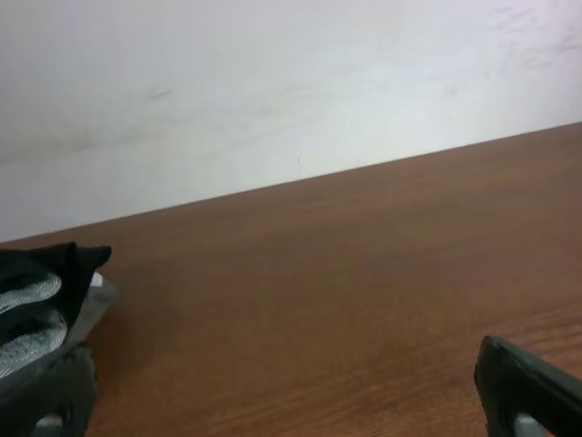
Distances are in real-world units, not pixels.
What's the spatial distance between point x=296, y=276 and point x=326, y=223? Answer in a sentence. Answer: The distance of point x=296, y=276 from point x=326, y=223 is about 112 mm.
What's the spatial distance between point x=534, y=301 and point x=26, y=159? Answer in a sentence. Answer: The distance of point x=534, y=301 from point x=26, y=159 is about 643 mm.
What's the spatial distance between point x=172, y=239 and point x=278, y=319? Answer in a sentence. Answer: The distance of point x=172, y=239 from point x=278, y=319 is about 229 mm.
